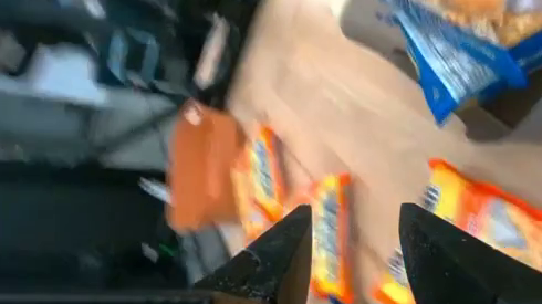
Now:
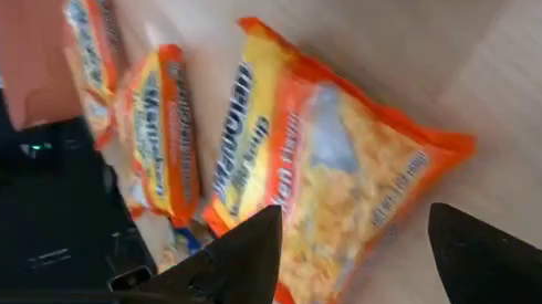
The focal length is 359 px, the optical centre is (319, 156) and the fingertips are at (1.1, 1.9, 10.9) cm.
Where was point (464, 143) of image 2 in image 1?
out of view
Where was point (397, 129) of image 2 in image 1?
out of view
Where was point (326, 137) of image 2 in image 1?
[500, 227]
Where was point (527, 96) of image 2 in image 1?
out of view
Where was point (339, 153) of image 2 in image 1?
[510, 236]
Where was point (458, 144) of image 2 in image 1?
out of view
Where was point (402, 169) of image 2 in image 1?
out of view
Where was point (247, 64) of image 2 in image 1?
[434, 185]
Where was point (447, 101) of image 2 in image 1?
out of view
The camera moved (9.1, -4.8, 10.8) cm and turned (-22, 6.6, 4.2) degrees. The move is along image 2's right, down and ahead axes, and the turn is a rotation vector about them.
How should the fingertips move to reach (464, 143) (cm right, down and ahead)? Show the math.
Match in image 1: out of view, so can't triangulate
Estimated depth ≈ 12.1 cm
Right of the camera = (x - centre x) · depth / focal length = (464 - 319) · 12.1 / 359 = 4.9 cm
Down from the camera = (y - centre y) · depth / focal length = (143 - 156) · 12.1 / 359 = -0.4 cm
Offset = (right, down, depth) - fingertips = (4.9, -0.4, 12.1) - (1.1, 1.9, 10.9) = (3.8, -2.3, 1.2) cm
Between the fingers? no
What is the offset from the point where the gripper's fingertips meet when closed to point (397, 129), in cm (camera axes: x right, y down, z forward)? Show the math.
Match in image 1: out of view, so can't triangulate
Estimated depth ≈ 12.9 cm
Right of the camera = (x - centre x) · depth / focal length = (397 - 319) · 12.9 / 359 = 2.8 cm
Down from the camera = (y - centre y) · depth / focal length = (129 - 156) · 12.9 / 359 = -1.0 cm
Offset = (right, down, depth) - fingertips = (2.8, -1.0, 12.9) - (1.1, 1.9, 10.9) = (1.7, -2.9, 2.0) cm
Between the fingers? no
